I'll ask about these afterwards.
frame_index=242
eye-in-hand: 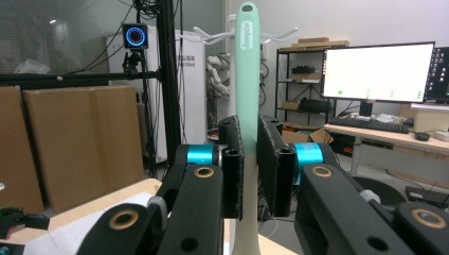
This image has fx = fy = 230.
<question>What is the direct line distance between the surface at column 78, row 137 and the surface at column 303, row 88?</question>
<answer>about 253 cm</answer>
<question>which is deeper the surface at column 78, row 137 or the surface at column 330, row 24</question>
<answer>the surface at column 330, row 24</answer>
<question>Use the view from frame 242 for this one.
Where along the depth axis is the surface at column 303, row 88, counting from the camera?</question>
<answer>about 298 cm</answer>
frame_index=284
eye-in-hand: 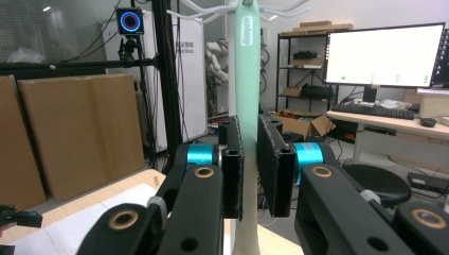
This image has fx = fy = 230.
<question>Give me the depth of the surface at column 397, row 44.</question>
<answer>about 132 cm</answer>
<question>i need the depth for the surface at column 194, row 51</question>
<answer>about 237 cm</answer>
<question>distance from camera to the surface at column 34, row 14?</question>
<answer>about 204 cm</answer>
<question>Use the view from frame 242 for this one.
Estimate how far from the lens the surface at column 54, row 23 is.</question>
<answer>about 216 cm</answer>
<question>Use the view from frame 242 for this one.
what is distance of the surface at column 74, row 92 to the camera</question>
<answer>about 167 cm</answer>
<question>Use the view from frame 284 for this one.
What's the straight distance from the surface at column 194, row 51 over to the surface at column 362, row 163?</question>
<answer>about 189 cm</answer>
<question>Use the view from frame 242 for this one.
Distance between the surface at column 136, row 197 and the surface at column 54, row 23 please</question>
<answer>about 229 cm</answer>
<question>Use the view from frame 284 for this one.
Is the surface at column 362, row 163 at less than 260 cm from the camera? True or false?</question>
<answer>true</answer>
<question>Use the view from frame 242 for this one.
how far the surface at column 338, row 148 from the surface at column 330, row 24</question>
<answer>about 140 cm</answer>
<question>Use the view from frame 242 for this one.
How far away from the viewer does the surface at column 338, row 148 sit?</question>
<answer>about 268 cm</answer>
